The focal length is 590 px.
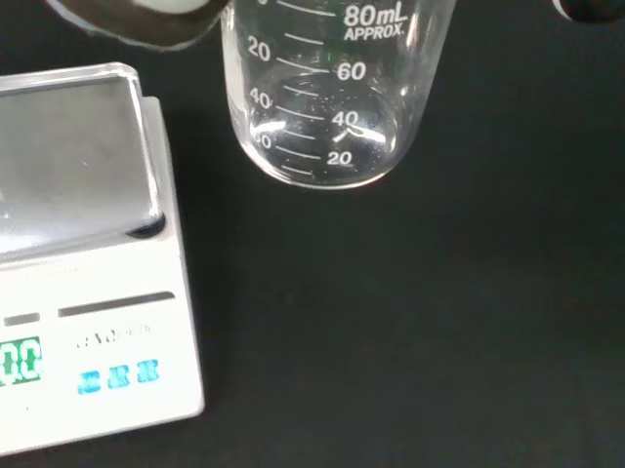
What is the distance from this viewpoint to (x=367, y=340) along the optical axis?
392mm

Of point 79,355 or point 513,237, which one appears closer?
point 79,355

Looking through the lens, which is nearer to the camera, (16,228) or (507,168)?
(16,228)

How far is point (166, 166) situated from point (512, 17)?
0.37 m

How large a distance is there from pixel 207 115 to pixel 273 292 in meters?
0.16

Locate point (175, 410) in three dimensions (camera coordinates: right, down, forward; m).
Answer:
(-0.081, 0.103, 0.349)

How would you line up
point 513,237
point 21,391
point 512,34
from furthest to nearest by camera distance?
1. point 512,34
2. point 513,237
3. point 21,391

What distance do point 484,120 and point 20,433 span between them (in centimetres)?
40.0

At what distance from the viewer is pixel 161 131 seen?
0.42 metres

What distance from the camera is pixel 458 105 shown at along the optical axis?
1.653 feet

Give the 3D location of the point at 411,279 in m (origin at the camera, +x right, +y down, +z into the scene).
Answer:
(0.067, 0.031, 0.416)

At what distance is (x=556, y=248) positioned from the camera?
0.43m

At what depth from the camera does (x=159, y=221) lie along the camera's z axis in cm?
36.7

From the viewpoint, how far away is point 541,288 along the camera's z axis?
41.7cm

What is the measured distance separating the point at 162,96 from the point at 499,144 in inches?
10.84

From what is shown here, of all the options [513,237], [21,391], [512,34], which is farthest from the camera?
[512,34]

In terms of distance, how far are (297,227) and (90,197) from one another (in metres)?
0.14

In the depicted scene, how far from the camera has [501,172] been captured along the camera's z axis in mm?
467

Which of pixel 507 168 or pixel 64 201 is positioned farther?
pixel 507 168

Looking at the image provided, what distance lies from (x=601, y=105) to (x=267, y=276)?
32.5cm

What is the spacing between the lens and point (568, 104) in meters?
0.51

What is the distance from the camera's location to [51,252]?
350 mm

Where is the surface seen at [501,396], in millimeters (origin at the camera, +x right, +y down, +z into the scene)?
(117, 102, 378)
